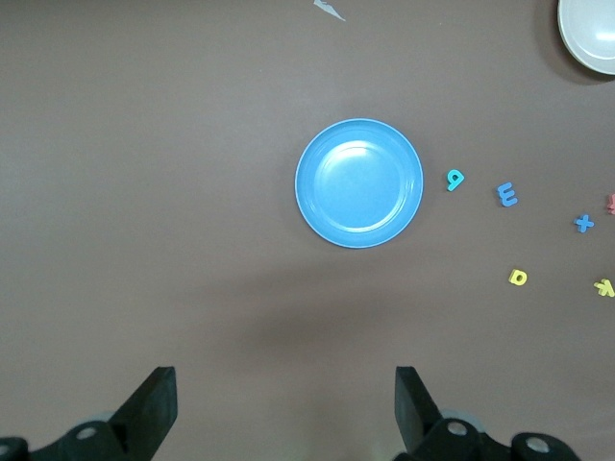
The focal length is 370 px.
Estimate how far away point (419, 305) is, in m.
0.624
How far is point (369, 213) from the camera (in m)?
0.592
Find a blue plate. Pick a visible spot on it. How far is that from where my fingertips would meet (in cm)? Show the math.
Where the fingertips would meet: pixel (287, 375), depth ≈ 16.4 cm
Blue plate: pixel (359, 172), depth ≈ 58.4 cm
Ahead = object depth − fingertip depth = 58.4 − 16.4 = 42.0 cm
Right of the fingertips ≈ 8.8 cm
Down from the fingertips ≈ -16.0 cm
Total distance = √(ahead² + right² + down²) = √(42.0² + 8.8² + (-16.0)²) = 45.8 cm
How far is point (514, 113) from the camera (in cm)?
58.2
